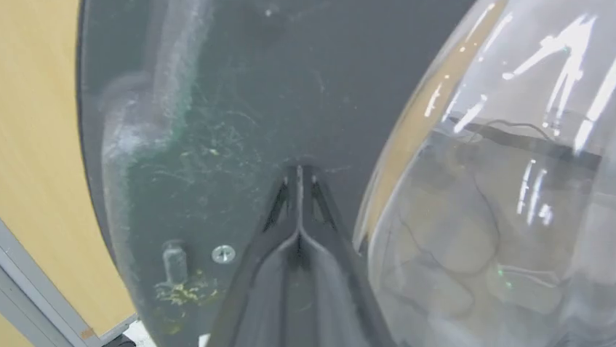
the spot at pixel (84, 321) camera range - 50.7 cm.
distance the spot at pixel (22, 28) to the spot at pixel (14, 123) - 9.1 cm.
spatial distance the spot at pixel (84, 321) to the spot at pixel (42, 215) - 20.4 cm.
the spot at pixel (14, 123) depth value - 32.3 cm.
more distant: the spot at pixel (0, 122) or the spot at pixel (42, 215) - The spot at pixel (42, 215).
